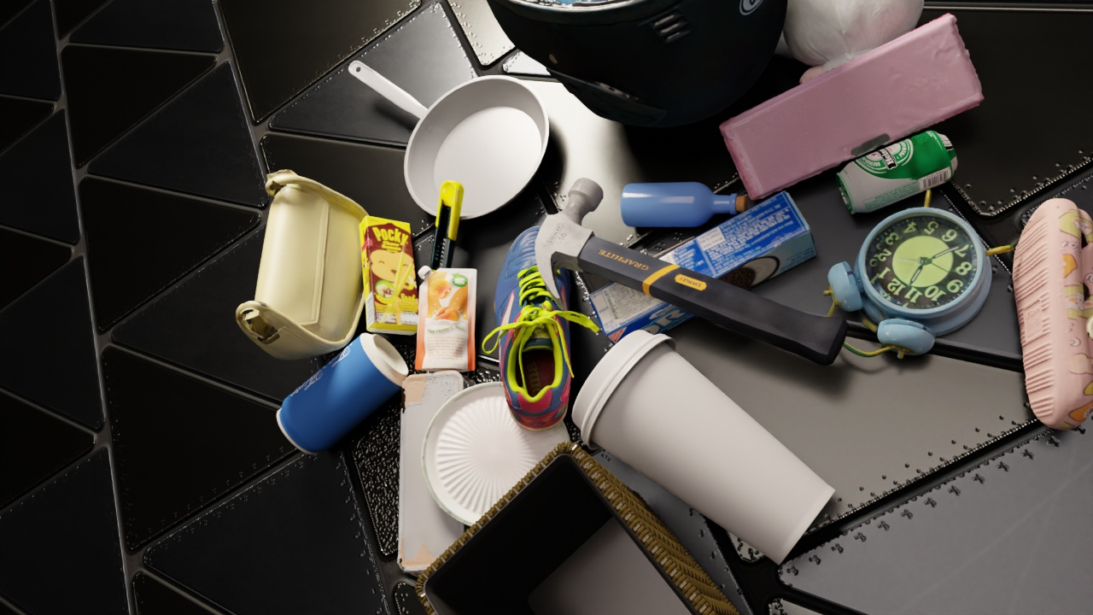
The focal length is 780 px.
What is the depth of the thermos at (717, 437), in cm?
71.7
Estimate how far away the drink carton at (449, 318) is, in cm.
90.8
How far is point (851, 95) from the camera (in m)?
0.76
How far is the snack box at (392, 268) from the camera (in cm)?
96.1
